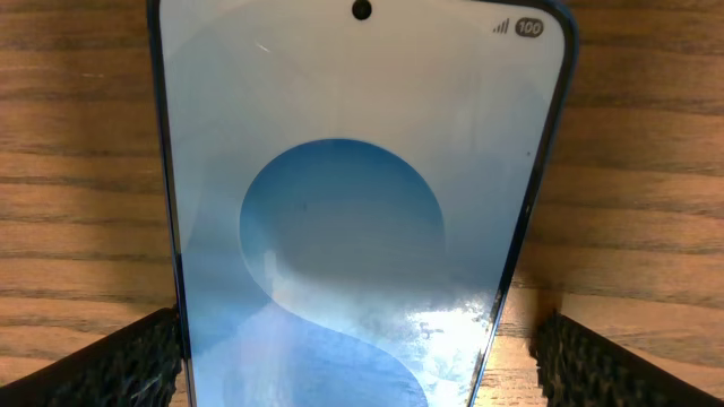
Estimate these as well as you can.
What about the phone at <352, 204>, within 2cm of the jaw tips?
nope
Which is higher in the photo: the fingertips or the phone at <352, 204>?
the phone at <352, 204>
